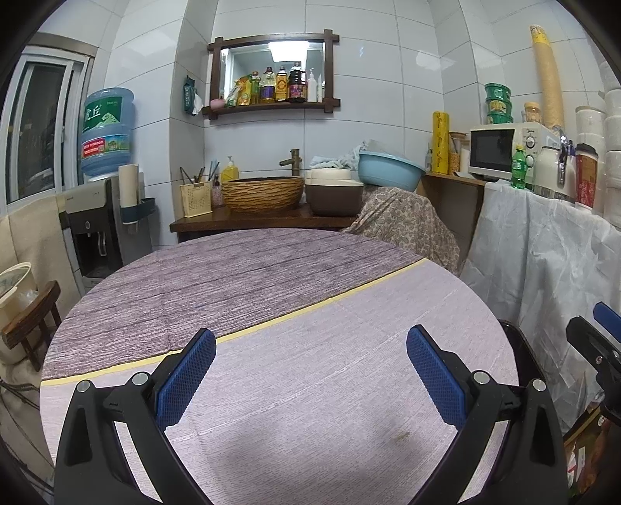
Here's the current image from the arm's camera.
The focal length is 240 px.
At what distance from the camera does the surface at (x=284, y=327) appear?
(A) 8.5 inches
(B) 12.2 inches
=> B
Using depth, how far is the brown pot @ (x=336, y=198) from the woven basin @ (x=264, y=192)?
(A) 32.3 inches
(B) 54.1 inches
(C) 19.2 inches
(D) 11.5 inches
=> D
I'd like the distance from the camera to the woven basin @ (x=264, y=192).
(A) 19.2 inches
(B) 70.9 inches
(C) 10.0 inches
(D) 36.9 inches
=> D
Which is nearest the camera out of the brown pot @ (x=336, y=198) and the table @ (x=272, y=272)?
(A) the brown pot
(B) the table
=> B
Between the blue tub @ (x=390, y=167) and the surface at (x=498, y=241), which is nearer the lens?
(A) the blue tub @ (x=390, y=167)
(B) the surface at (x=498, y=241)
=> B
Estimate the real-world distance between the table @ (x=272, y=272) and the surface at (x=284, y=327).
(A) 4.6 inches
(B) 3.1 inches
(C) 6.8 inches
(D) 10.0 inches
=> C
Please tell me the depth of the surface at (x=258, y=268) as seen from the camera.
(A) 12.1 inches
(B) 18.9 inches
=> B
